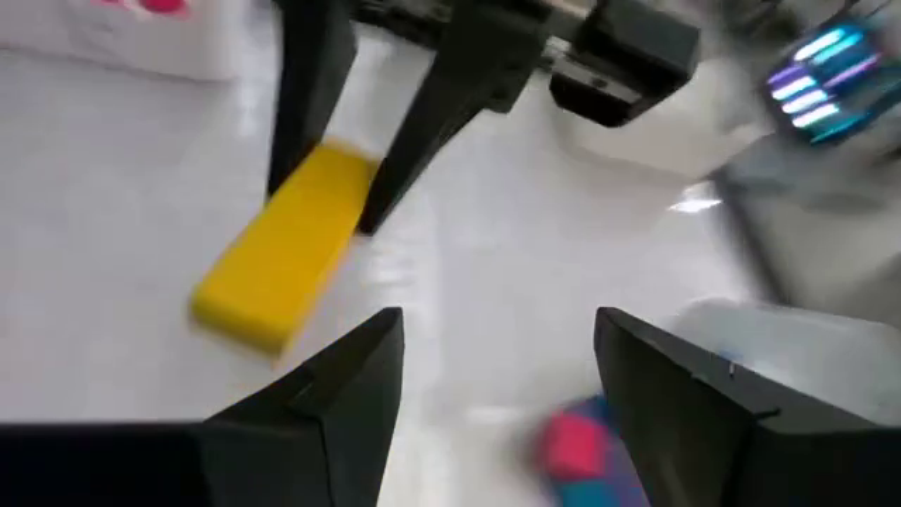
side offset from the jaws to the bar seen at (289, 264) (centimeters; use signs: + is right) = -5
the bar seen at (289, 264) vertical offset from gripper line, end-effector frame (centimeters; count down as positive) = -1
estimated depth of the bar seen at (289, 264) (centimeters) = 12
